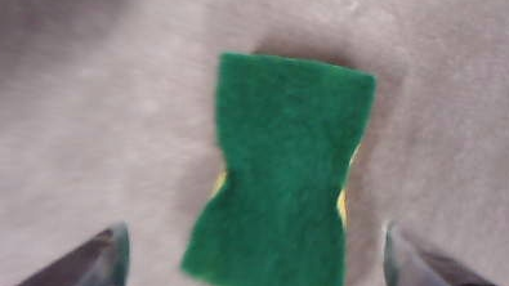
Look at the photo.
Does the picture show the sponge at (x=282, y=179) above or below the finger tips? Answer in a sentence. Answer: The sponge at (x=282, y=179) appears above the finger tips in the picture.
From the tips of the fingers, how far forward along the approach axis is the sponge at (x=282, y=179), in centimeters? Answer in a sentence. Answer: The gripper's remaining advance to be level with the sponge at (x=282, y=179) is 9.6 centimeters.
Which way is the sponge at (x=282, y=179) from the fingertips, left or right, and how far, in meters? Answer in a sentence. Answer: Lining my fingers up with the sponge at (x=282, y=179) takes a sideways move of 0.011 meters right.
